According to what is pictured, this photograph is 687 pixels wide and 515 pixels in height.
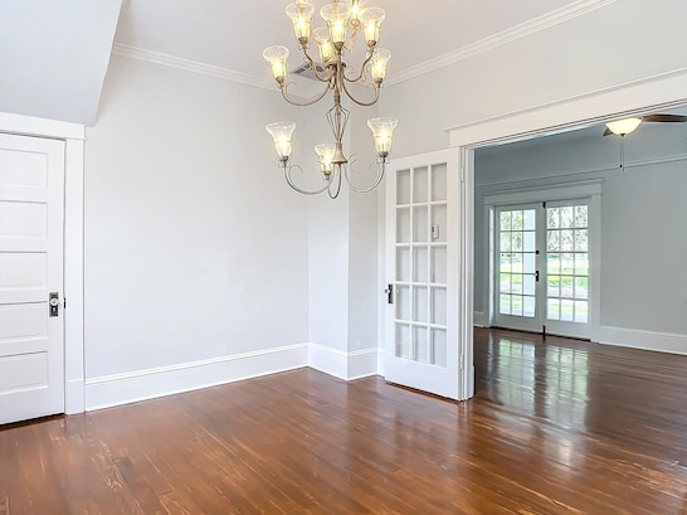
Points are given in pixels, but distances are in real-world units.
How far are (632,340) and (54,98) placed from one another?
24.4ft

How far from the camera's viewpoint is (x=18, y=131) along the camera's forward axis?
3.60m

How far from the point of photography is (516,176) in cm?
813

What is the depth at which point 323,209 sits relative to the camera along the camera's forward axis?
5121 mm

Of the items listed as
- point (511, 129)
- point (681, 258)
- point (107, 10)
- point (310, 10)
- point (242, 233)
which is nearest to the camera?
point (310, 10)

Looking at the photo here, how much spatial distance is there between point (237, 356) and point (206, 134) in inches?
88.5

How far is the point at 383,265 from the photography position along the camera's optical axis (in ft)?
16.4

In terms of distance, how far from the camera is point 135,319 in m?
4.14

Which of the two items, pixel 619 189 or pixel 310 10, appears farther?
pixel 619 189

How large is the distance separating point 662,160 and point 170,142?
6.29 m

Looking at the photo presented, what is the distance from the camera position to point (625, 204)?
675 centimetres

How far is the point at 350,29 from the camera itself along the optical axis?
8.07 feet

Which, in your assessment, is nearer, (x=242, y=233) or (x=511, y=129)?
(x=511, y=129)

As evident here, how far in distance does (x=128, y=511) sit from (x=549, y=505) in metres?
2.19

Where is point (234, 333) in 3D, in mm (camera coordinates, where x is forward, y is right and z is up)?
(4759, -1109, -768)

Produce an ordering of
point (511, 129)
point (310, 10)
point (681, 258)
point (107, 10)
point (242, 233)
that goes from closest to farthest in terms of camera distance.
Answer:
point (310, 10), point (107, 10), point (511, 129), point (242, 233), point (681, 258)

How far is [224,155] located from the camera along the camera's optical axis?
466 cm

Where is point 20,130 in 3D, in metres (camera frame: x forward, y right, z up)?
(3.60, -2.51, 0.99)

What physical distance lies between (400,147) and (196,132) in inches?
78.9

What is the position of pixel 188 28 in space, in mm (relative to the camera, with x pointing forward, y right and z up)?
(3671, -1234, 1820)

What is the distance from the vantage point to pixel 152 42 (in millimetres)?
3885

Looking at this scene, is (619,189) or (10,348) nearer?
(10,348)

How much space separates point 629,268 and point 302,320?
482cm
